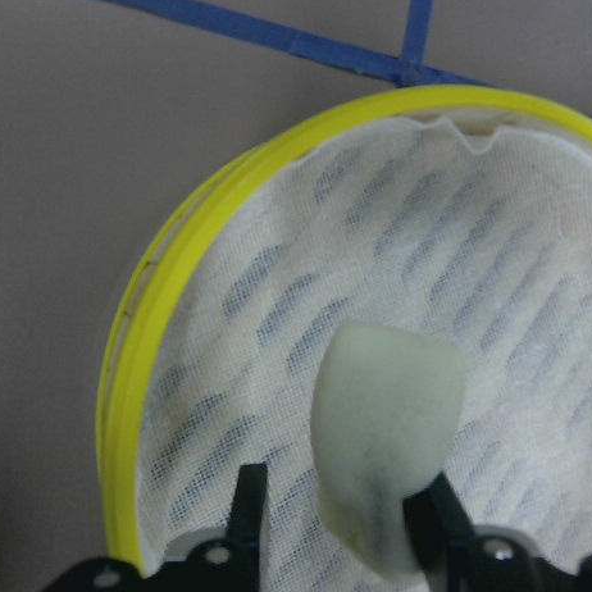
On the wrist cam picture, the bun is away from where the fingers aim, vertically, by 2.5 cm up.
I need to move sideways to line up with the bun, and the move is 1.2 cm to the right.
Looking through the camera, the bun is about 15.4 cm away.
